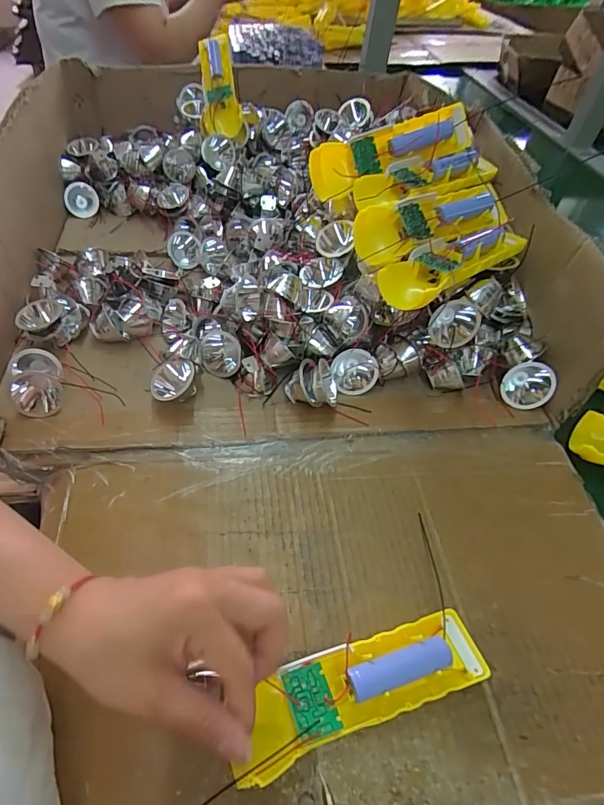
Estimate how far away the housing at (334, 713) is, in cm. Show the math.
Opposite edges: (233, 769), (479, 650)
Real size: about 15.9 cm
Size in pixels = sqrt((479 - 233)^2 + (769 - 650)^2) = 273 px
Focal length: about 440 px
Distance from the camera = focal length * real size / size in pixels = 440 * 15.9 / 273 = 25.6 cm
